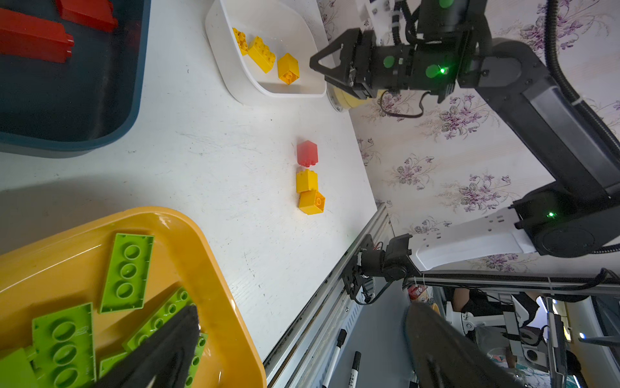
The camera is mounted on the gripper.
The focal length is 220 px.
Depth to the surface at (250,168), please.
35.8 centimetres

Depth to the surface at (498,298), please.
74.0 centimetres

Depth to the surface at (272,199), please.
38.4 centimetres

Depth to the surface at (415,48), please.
29.6 centimetres

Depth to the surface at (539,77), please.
24.7 centimetres

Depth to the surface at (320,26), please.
67.4 centimetres

